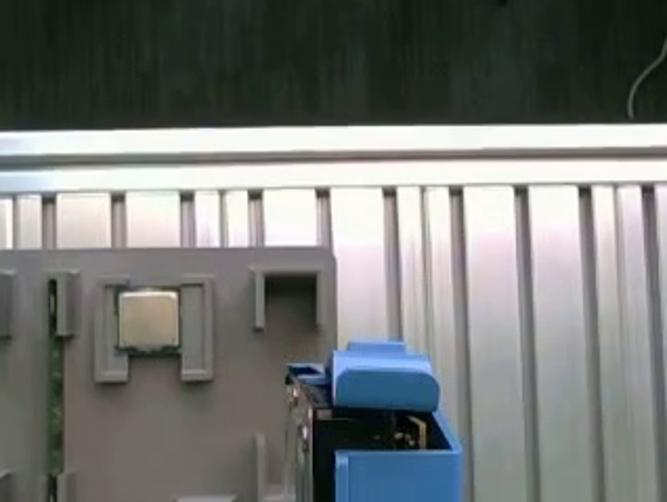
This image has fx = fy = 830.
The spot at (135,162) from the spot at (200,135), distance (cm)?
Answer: 4.1 centimetres
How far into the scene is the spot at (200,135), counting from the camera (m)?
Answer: 0.485 metres
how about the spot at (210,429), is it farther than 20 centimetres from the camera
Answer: Yes
